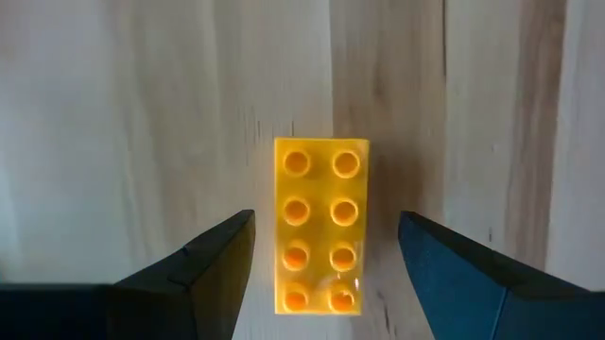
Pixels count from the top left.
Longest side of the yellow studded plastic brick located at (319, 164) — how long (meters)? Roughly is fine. 0.06 m
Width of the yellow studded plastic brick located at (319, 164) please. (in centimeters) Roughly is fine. 3 cm
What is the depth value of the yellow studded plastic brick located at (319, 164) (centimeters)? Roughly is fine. 10 cm
